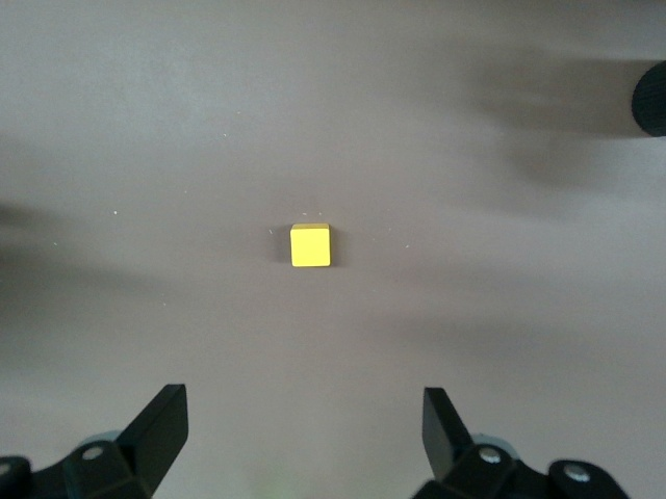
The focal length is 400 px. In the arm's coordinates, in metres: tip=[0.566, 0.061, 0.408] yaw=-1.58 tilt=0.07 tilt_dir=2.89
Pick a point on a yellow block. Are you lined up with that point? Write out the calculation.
Yellow block: pixel (310, 246)
Spot straight below the gripper: (329, 246)
Error right in the picture ~ -0.024 m
Error up in the picture ~ -0.001 m
Picture right, in the arm's axes = (cos(yaw), sin(yaw)) = (cos(-1.58), sin(-1.58)) = (-0.009, -1.000)
Picture up, in the arm's axes = (-sin(yaw), cos(yaw)) = (1.000, -0.009)
Move = error right * picture right + error up * picture up = -0.024 * (-0.009, -1.000) + (-0.001) * (1.000, -0.009) = (-0.001, 0.024) m
Target = tip + move = (0.566, 0.061) + (-0.001, 0.024) = (0.565, 0.085) m
Distance to move = sqrt((-0.001)**2 + 0.024**2) = 0.024 m
Lined up (within 0.02 m)? 0.024 >= 0.02, so no
